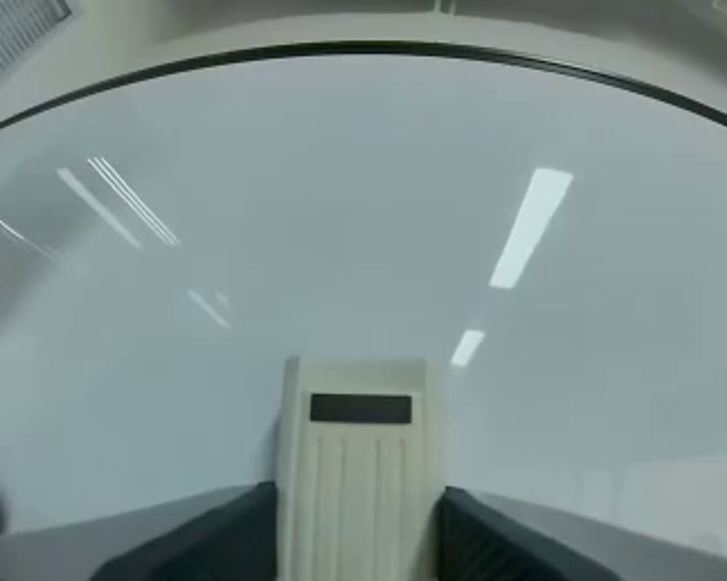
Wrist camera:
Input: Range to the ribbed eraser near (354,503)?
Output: 87 mm
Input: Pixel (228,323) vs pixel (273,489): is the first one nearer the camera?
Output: No
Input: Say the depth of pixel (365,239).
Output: 174 mm
